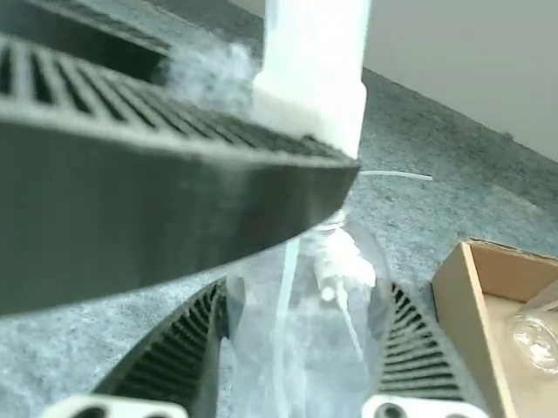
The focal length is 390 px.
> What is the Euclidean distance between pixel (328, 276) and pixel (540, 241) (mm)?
Around 286 millimetres, point to point.
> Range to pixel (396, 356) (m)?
Somewhere near 0.092 metres.
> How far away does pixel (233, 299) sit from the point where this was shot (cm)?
Pixel (233, 299) sits about 10.9 centimetres away.
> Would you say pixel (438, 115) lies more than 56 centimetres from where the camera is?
No
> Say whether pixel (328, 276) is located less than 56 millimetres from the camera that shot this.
No
